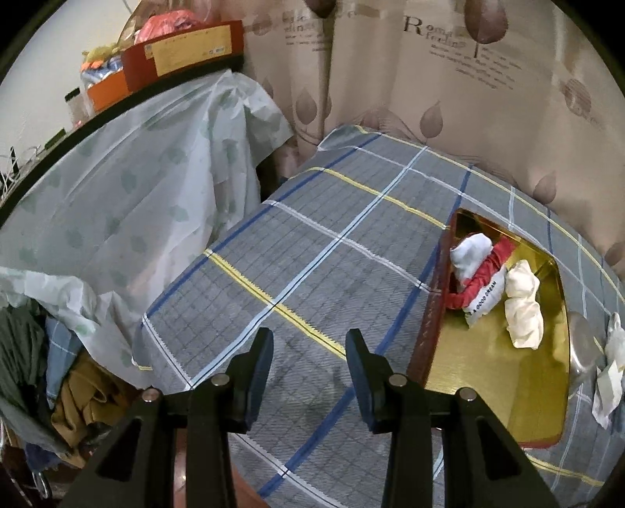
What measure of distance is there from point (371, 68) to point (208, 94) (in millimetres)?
423

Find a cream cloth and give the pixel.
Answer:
(524, 308)

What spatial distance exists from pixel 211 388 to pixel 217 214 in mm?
686

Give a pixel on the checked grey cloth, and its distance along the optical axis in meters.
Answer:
[312, 250], 0.263 meters

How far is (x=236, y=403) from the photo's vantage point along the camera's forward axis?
6.9cm

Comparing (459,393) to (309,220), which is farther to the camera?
(309,220)

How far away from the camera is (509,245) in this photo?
191 mm

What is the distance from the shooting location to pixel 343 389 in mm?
175

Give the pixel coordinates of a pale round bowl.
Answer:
(584, 347)

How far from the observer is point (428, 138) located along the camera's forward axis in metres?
0.42

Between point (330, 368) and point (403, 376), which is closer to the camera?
point (403, 376)

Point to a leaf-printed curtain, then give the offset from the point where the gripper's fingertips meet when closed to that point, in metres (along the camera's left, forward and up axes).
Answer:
[449,97], offset (-0.278, 0.190, 0.372)

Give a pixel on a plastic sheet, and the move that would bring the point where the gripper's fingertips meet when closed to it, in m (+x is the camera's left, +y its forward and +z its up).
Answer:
[129,203], offset (0.455, 0.339, 0.201)

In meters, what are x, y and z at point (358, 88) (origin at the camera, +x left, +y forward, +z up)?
(-0.105, 0.389, 0.378)

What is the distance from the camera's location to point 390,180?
34.4 cm

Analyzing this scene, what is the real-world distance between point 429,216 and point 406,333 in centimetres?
17.8

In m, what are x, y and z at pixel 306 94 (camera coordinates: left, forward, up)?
(0.003, 0.410, 0.369)

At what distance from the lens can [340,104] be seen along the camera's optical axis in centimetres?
41.5

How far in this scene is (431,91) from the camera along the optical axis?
335mm

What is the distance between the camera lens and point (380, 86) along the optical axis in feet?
1.26

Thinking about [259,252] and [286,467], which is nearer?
[286,467]

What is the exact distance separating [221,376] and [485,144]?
550 millimetres

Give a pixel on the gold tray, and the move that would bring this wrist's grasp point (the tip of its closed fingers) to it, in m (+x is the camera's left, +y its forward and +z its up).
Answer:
[492,386], offset (-0.180, 0.030, -0.080)
